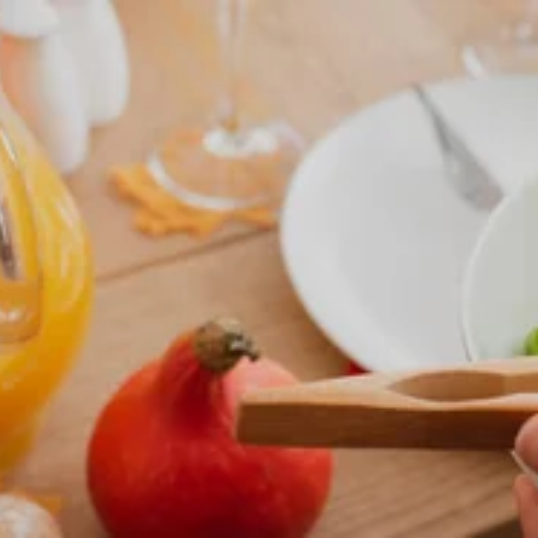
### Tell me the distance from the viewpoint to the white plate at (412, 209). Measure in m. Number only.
1.20

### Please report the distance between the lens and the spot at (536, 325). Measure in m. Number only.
1.03

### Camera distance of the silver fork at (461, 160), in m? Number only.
1.22

